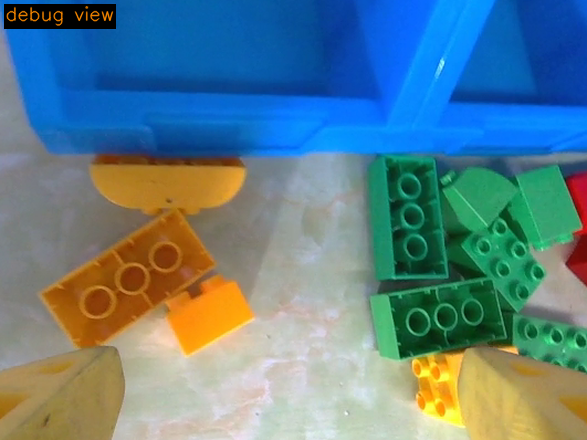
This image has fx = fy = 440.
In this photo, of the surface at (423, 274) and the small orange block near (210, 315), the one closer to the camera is the small orange block near (210, 315).
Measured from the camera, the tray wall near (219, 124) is 17 centimeters away.
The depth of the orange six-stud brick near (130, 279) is 18 centimeters.
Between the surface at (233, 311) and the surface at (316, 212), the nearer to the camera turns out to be the surface at (233, 311).
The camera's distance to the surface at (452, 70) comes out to 17 centimeters.
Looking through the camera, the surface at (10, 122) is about 20 centimeters away.
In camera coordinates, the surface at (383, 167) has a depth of 22 centimeters.
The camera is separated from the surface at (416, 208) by 23 centimeters.
